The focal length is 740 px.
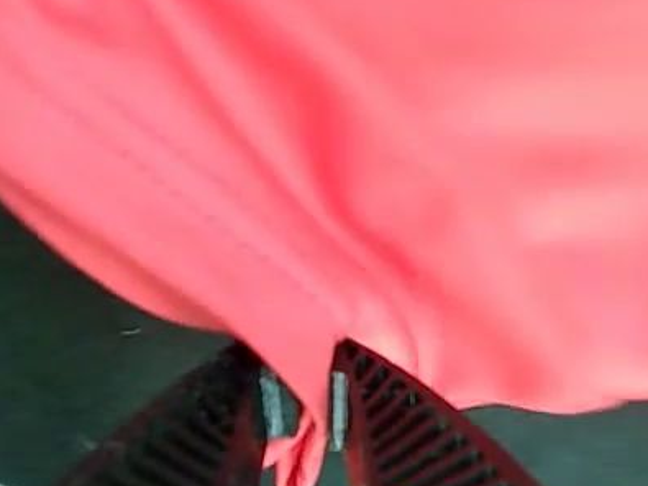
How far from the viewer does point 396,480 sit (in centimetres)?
9.6

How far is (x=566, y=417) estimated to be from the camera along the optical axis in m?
0.173

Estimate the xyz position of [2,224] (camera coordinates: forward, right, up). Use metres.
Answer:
(0.164, -0.069, 0.004)

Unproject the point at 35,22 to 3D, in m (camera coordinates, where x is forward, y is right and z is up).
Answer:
(0.135, -0.051, 0.039)

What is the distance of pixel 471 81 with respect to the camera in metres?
0.135

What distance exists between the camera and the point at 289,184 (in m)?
0.143

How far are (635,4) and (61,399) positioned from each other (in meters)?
0.155

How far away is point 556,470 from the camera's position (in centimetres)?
18.1

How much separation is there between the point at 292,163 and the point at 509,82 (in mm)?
43

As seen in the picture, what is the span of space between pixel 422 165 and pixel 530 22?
32 millimetres

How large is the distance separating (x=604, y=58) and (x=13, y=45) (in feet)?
0.348

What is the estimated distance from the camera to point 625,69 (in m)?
0.131

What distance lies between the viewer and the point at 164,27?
0.134 meters

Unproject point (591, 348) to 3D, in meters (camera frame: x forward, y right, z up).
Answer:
(0.153, 0.056, -0.022)

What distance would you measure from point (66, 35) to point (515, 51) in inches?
3.18

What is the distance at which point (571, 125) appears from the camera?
0.136m

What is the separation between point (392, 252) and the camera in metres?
0.148

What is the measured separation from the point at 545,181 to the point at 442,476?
0.068 m
